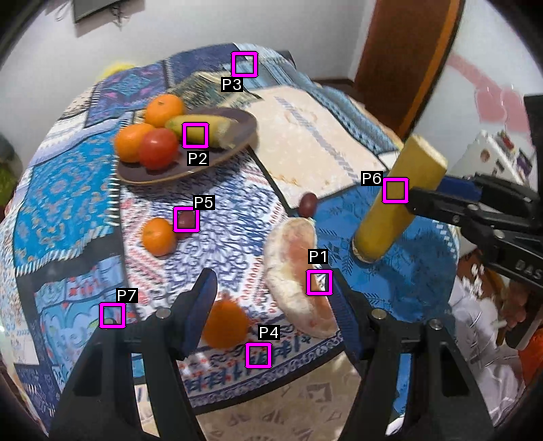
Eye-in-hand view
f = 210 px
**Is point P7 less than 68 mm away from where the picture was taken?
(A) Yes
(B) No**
(B) No

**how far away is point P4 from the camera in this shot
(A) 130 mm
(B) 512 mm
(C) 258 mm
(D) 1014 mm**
(A) 130 mm

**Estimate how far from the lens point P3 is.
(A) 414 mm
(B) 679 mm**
(A) 414 mm

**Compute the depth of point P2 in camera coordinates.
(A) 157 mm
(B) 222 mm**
(B) 222 mm

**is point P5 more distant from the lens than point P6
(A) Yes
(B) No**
(A) Yes

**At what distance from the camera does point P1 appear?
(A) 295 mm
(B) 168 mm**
(B) 168 mm

